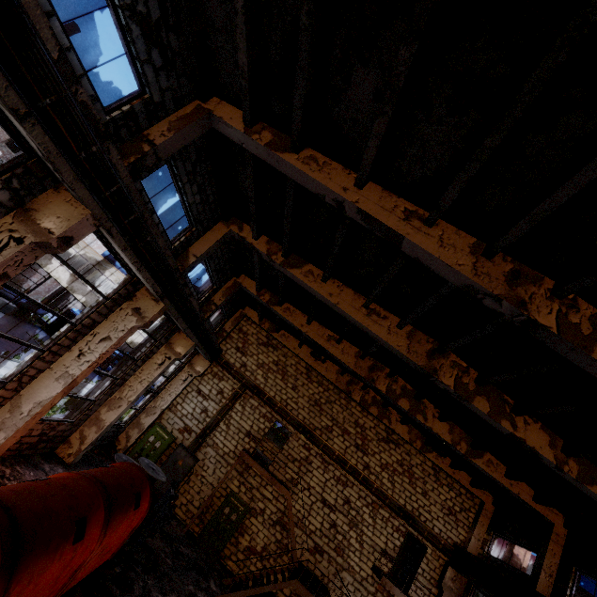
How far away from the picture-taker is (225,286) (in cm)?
1521

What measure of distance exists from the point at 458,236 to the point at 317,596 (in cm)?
1479

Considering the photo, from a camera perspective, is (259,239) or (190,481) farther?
(190,481)

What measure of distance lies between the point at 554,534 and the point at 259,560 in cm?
1286

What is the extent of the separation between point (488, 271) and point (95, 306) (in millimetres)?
10224

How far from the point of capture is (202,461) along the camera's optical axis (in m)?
16.0

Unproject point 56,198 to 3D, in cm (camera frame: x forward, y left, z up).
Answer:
(577, 462, 191)

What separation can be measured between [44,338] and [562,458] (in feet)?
114

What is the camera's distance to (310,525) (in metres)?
15.3

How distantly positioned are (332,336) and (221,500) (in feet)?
33.5

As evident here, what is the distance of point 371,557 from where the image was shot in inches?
591

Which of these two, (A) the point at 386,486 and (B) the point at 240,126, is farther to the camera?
(A) the point at 386,486

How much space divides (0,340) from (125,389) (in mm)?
12816

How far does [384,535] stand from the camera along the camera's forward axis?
1544 centimetres

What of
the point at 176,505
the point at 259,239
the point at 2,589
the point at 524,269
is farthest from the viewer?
the point at 176,505

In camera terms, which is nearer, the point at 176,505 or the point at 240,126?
the point at 240,126

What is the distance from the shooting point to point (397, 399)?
45.0 feet

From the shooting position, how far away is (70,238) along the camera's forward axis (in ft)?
18.7

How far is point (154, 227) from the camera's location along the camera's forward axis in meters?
7.36

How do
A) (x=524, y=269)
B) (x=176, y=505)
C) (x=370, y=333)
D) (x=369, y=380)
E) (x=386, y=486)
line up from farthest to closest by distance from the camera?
(x=386, y=486), (x=176, y=505), (x=369, y=380), (x=370, y=333), (x=524, y=269)

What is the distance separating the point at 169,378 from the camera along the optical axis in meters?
16.8

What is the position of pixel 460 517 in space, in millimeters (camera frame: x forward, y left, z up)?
(16072, -8668, -11731)

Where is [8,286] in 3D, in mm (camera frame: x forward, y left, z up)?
(6369, 6114, 258)
